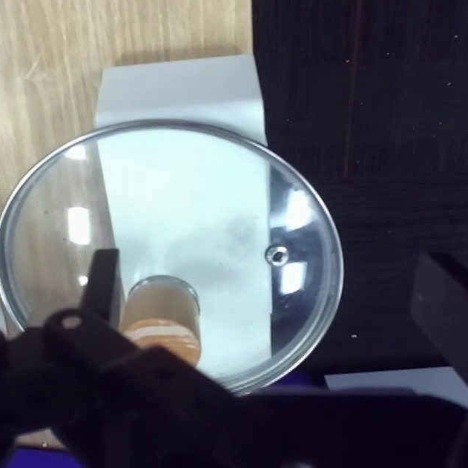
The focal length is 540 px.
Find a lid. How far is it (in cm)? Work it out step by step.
Location: (167, 190)
Edge pixels: (12, 195), (340, 294)
Span in pixels = sqrt((340 - 12)^2 + (294 - 195)^2) = 343 px
Real span: about 16.2 cm
Distance from the camera = focal length * real span / span in pixels = 540 * 16.2 / 343 = 25.5 cm
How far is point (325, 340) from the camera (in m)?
1.277
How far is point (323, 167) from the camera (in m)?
1.066
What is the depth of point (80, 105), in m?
0.307
